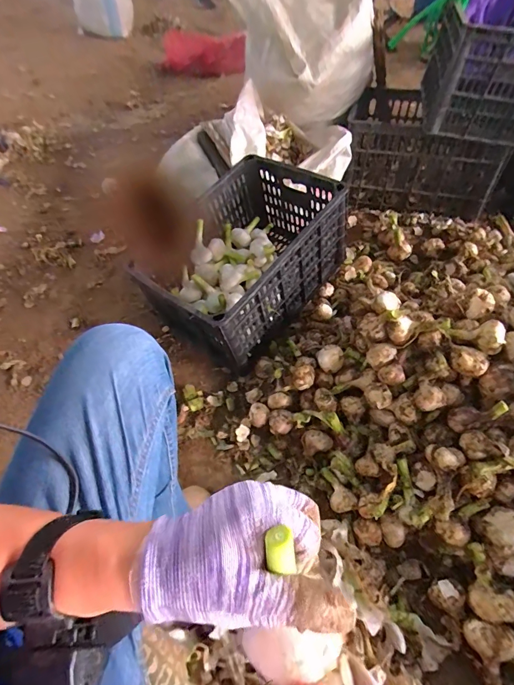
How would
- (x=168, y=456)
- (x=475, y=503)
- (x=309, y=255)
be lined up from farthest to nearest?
(x=309, y=255)
(x=475, y=503)
(x=168, y=456)

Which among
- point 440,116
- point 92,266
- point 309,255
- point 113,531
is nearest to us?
point 113,531

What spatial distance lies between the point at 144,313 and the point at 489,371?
79.1cm

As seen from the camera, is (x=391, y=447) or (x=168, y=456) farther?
(x=391, y=447)

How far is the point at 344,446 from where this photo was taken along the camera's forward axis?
68.0 cm

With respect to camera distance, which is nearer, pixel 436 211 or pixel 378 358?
pixel 378 358

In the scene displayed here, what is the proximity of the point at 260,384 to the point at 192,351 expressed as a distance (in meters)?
0.19

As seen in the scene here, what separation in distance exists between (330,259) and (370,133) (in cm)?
44.5

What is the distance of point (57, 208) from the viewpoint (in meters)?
1.21

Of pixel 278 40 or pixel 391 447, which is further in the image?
pixel 278 40

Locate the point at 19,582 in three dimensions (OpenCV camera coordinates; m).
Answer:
(-0.146, 0.148, 0.219)

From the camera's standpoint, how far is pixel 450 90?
0.84 metres

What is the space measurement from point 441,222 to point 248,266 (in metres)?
0.67

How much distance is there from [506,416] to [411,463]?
17.0 cm

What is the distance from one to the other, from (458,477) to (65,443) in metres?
0.56

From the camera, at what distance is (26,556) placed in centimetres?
22.9

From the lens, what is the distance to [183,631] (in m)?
0.48

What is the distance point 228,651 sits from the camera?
453 millimetres

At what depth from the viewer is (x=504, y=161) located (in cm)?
98.9

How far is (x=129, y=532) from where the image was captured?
0.764ft

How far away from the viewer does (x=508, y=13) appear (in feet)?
3.09

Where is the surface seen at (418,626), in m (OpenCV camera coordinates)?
(0.239, 0.420, 0.525)

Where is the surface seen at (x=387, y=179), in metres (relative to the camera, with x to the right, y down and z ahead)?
(0.408, -0.510, 1.107)
